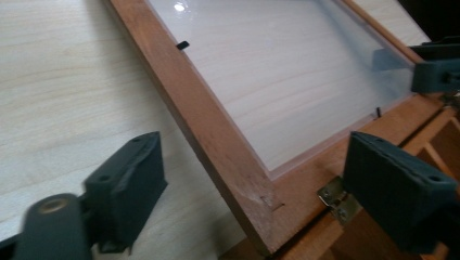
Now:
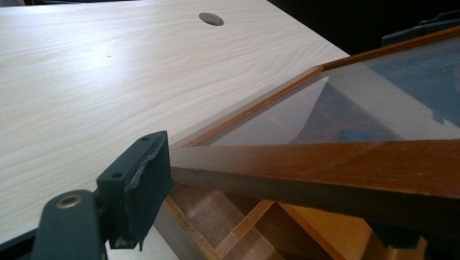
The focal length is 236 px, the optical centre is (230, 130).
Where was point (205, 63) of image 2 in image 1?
[297, 37]
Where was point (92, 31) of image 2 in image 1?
out of view
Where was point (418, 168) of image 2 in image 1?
on the gripper
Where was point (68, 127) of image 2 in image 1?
[89, 122]
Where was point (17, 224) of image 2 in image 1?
out of view
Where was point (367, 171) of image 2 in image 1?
on the gripper
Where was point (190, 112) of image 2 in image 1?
[281, 120]
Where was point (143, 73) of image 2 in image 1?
[216, 35]
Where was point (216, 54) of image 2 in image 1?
[310, 26]
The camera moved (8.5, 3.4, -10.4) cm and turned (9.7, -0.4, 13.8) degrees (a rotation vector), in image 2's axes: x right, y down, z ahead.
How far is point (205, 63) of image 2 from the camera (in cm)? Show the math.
In image 1: (297, 37)
Lens distortion: small
With the camera's turn undone = (297, 37) rotated by (-9.7, 0.4, -13.8) degrees = (277, 68)
Parallax in x = 277 − 205 = 72 px
Pixels from centre = 277 − 230 = 47 px
Depth = (focal length × move right − pixels from centre × move ahead) ÷ parallax = (236 × 8.5 − 47 × (-10.4)) ÷ 72 = (2006 − (-488.8)) ÷ 72 = 2494.8 ÷ 72 = 34.7 cm
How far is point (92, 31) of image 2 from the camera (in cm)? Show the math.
In image 1: out of view, so can't triangulate
Depth by eye ≈ 31.7 cm
